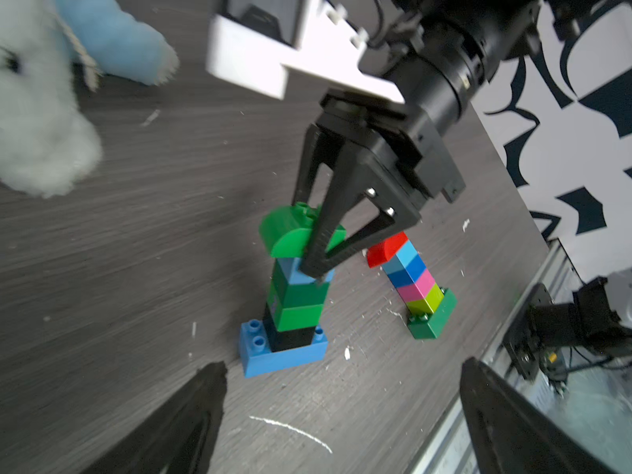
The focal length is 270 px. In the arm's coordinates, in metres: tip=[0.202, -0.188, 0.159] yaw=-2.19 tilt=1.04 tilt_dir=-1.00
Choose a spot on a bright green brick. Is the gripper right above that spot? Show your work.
Bright green brick: pixel (422, 307)
Going straight down, the gripper lands at: (251, 373)
Error right in the picture ≈ 0.185 m
Error up in the picture ≈ 0.061 m
Picture right, in the arm's axes = (cos(yaw), sin(yaw)) = (cos(-2.19), sin(-2.19)) = (-0.580, -0.814)
Picture up, in the arm's axes = (-sin(yaw), cos(yaw)) = (0.814, -0.580)
Move = error right × picture right + error up × picture up = 0.185 × (-0.580, -0.814) + 0.061 × (0.814, -0.580) = (-0.058, -0.186) m
New position = tip + move = (0.202, -0.188) + (-0.058, -0.186) = (0.144, -0.374) m
Distance to move = √((-0.058)² + (-0.186)²) = 0.195 m
Lined up (within 0.02 m)? 0.195 ≥ 0.02, so no
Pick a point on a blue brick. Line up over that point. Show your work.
Blue brick: pixel (261, 361)
Going straight down, the gripper lands at: (251, 373)
Error right in the picture ≈ 0.003 m
Error up in the picture ≈ 0.007 m
Picture right, in the arm's axes = (cos(yaw), sin(yaw)) = (cos(-2.19), sin(-2.19)) = (-0.580, -0.814)
Picture up, in the arm's axes = (-sin(yaw), cos(yaw)) = (0.814, -0.580)
Move = error right × picture right + error up × picture up = 0.003 × (-0.580, -0.814) + 0.007 × (0.814, -0.580) = (0.004, -0.007) m
New position = tip + move = (0.202, -0.188) + (0.004, -0.007) = (0.206, -0.195) m
Distance to move = √(0.004² + (-0.007)²) = 0.008 m
Lined up already (within 0.02 m)? 0.008 < 0.02, so yes
